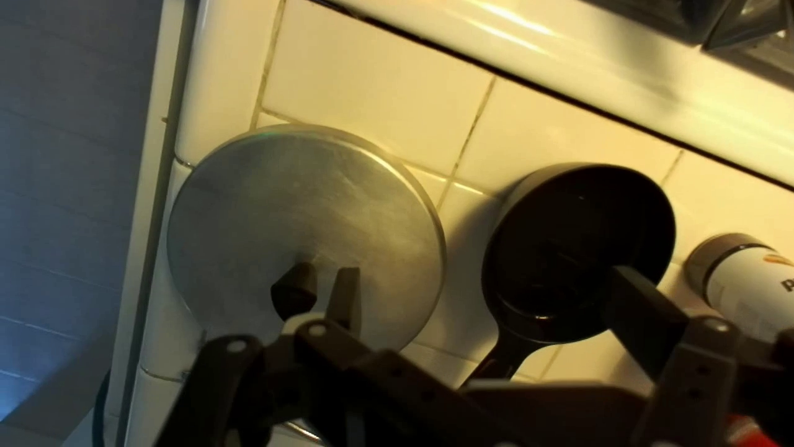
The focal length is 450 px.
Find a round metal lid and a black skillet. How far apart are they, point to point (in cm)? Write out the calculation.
Round metal lid: at (299, 196), depth ~ 23.2 cm
Black skillet: at (585, 222), depth ~ 23.7 cm
Offset across the image ~ 14.9 cm
Depth offset = 23.7 - 23.2 = 0.5 cm
Straight-line distance = sqrt(offset across the image**2 + depth offset**2) = sqrt(14.9**2 + 0.5**2) = 14.9 cm
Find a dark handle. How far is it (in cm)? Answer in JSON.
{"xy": [513, 348], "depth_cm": 24.1}
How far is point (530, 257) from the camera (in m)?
0.248
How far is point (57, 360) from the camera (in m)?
1.466
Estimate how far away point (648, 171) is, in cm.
25.2
